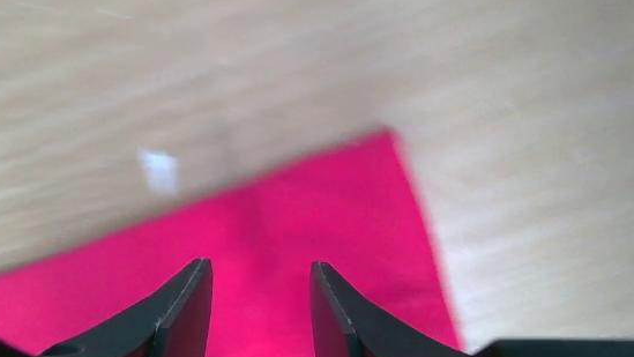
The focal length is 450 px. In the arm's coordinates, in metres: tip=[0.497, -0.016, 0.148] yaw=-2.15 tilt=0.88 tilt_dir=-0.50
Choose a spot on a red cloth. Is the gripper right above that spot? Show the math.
Red cloth: at (340, 208)
Going straight down, the gripper lands at: (281, 248)
Error right in the picture ≈ 0.035 m
Error up in the picture ≈ 0.024 m
Picture right, in the arm's axes = (cos(yaw), sin(yaw)) = (cos(-2.15), sin(-2.15)) = (-0.547, -0.837)
Picture up, in the arm's axes = (-sin(yaw), cos(yaw)) = (0.837, -0.547)
Move = error right × picture right + error up × picture up = 0.035 × (-0.547, -0.837) + 0.024 × (0.837, -0.547) = (0.001, -0.042) m
New position = tip + move = (0.497, -0.016) + (0.001, -0.042) = (0.498, -0.058) m
Length of the move = √(0.001² + (-0.042)²) = 0.042 m
Lined up (within 0.02 m)? 0.042 ≥ 0.02, so no
